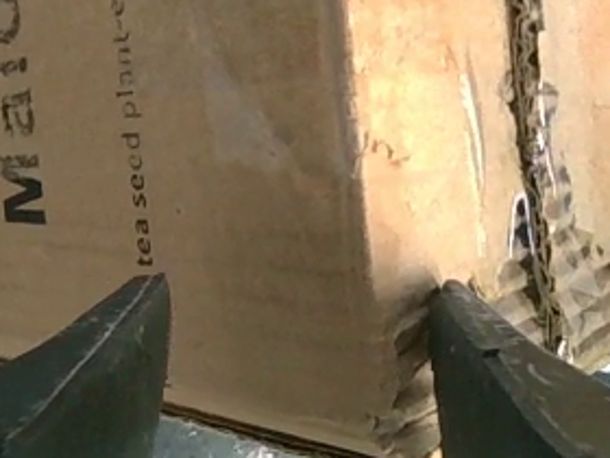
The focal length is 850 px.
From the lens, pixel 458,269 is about 6.0 inches away.
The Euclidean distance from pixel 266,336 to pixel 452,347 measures 1.7 inches.
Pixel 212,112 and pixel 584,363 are 3.8 inches apart.
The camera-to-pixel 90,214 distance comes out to 7.5 inches.
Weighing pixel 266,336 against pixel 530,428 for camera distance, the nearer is pixel 530,428.
